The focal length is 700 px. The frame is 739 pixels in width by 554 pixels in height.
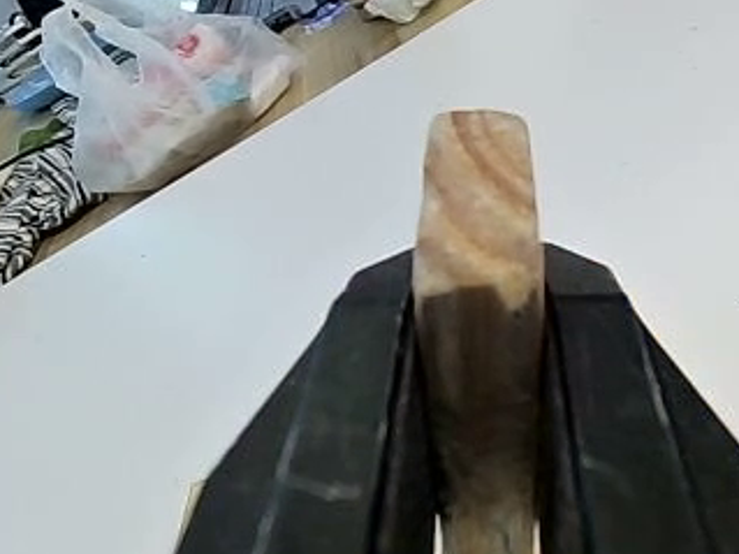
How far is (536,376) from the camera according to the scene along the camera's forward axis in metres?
0.07

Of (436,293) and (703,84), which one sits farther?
(703,84)

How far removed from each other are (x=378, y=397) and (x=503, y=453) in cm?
2.0

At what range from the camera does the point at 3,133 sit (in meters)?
1.11

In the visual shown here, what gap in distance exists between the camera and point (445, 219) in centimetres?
7.3

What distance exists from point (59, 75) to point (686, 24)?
0.50 m

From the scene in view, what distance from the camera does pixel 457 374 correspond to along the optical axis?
2.84 inches

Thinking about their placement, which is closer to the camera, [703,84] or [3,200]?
[703,84]

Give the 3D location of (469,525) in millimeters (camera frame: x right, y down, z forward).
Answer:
(12, 29, 83)

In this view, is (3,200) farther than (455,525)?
Yes

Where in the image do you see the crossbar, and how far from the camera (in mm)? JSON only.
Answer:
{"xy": [480, 263], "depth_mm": 68}

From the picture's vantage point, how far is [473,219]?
0.239 ft

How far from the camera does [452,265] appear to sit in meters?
0.07

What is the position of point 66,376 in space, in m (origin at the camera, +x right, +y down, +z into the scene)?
(-0.163, 0.053, 0.416)

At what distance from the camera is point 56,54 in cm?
60.4

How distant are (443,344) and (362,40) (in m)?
0.57

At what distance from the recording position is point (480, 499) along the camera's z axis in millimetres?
80

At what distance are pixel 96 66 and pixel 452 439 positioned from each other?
577 mm
